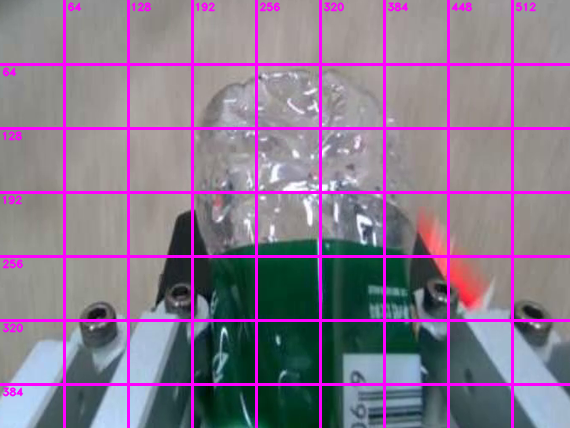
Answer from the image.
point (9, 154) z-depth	438 millimetres
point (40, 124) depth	459 millimetres
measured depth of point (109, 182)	409 millimetres
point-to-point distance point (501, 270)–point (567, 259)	52 millimetres
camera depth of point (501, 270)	341 millimetres
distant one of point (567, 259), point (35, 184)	point (35, 184)
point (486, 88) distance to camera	448 millimetres
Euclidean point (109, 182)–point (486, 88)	401 millimetres
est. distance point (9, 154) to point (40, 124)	43 millimetres
